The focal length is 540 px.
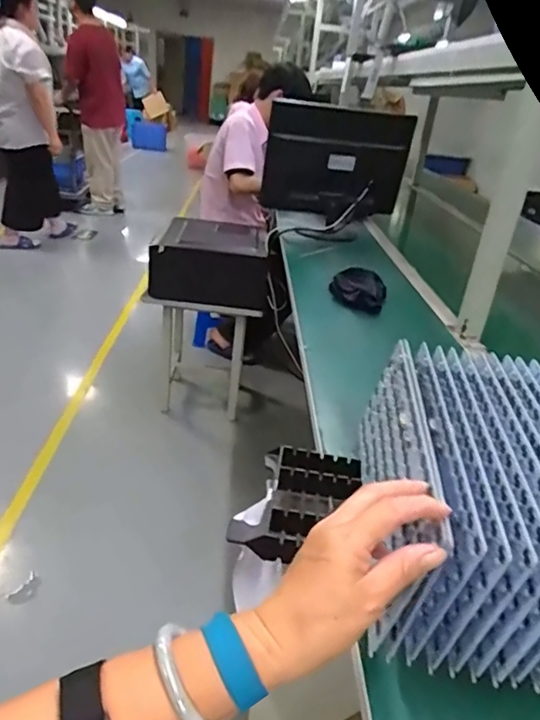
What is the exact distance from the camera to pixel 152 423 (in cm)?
192.9

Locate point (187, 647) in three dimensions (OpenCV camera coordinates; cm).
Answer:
(-4.9, 17.2, 32.3)

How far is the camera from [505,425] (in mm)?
483

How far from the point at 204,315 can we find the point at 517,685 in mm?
2186

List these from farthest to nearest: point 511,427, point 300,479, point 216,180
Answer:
point 216,180
point 300,479
point 511,427

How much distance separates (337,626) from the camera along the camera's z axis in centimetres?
31.1

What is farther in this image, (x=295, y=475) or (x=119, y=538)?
(x=119, y=538)

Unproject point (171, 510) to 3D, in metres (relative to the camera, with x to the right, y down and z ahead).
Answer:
(-0.328, 0.503, 1.801)

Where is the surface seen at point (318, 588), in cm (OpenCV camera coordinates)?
(2.9, 13.4, 31.7)

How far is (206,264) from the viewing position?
1819 mm

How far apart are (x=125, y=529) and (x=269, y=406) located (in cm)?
72.4

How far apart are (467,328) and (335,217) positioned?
0.889 m

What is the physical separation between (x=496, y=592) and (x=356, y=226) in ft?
4.832

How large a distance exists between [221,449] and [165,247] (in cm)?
73.0

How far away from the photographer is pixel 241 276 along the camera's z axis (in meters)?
1.867

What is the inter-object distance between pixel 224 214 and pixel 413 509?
230.4cm

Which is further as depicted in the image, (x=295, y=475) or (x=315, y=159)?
(x=315, y=159)

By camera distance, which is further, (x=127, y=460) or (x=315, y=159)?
(x=127, y=460)

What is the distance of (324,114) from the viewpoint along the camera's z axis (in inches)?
59.48

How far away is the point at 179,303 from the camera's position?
190.5cm

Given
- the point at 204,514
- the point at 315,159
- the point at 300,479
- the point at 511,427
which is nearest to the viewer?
the point at 511,427

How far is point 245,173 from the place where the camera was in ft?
7.454

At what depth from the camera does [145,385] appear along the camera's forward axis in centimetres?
203.8
